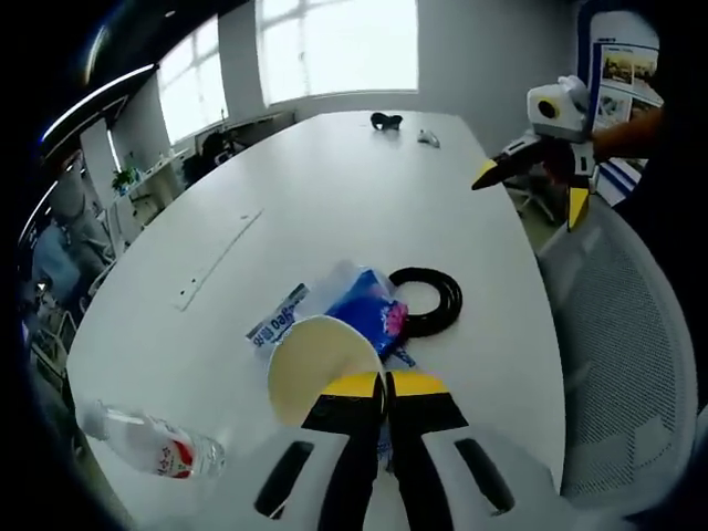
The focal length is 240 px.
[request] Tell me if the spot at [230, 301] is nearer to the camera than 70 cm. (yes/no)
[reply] yes
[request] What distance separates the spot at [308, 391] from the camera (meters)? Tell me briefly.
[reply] In camera coordinates, the spot at [308, 391] has a depth of 0.139 m.
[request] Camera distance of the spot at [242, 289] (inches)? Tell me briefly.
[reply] Measured from the camera, the spot at [242, 289] is 12.6 in away.
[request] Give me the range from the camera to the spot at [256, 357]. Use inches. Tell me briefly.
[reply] The spot at [256, 357] sits 9.6 in from the camera.
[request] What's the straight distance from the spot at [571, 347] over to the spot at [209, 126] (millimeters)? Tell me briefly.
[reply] Taking depth into account, the spot at [571, 347] and the spot at [209, 126] are 3951 mm apart.
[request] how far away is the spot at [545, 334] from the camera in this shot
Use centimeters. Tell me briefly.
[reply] The spot at [545, 334] is at a depth of 24.4 cm.
